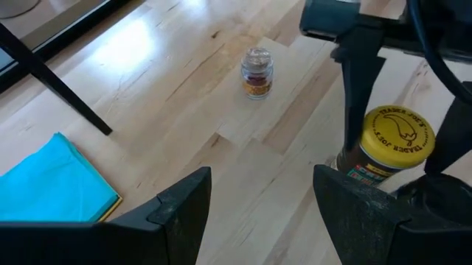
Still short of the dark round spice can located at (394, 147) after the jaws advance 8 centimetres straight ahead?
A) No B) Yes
A

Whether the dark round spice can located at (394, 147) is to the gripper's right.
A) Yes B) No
A

